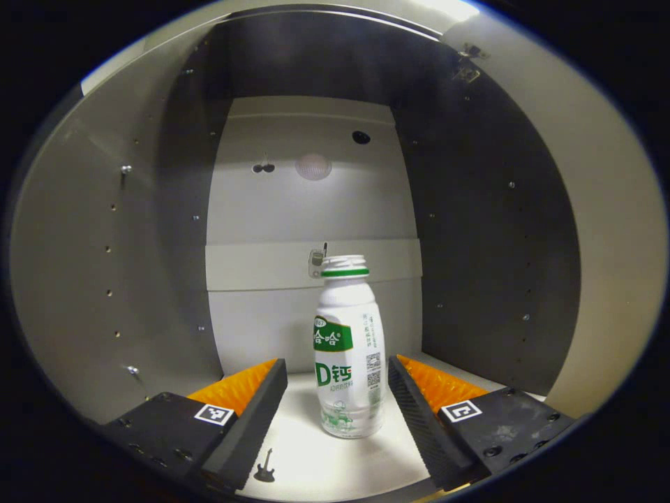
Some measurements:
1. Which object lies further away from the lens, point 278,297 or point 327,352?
point 278,297
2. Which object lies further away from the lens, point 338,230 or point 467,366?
point 338,230
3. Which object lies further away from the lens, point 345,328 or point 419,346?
point 419,346
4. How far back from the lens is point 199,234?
around 27.6 cm
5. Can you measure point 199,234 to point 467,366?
around 43.6 cm
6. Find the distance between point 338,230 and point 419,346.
around 28.4 cm
